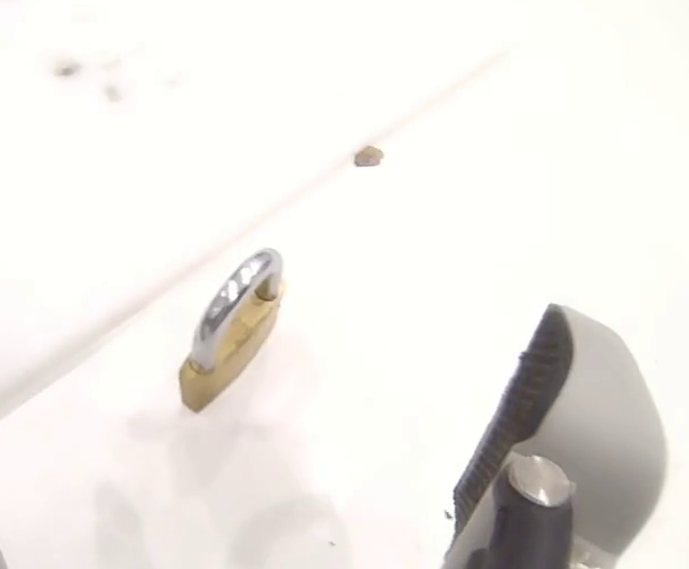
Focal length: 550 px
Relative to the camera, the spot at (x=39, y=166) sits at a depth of 0.208 m.
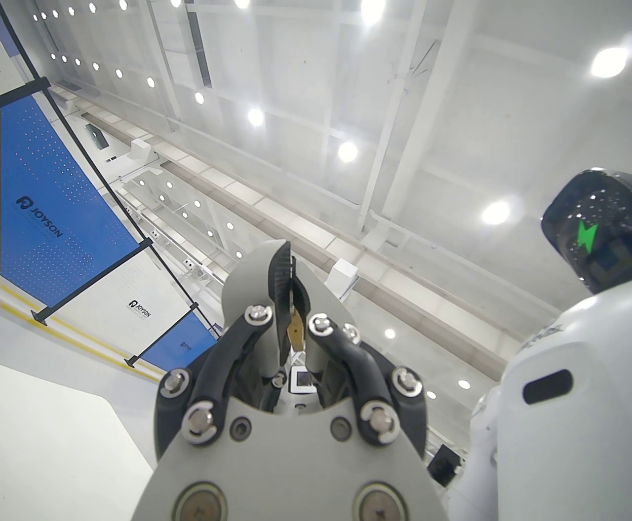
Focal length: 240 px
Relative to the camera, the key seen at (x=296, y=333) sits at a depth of 0.135 m.
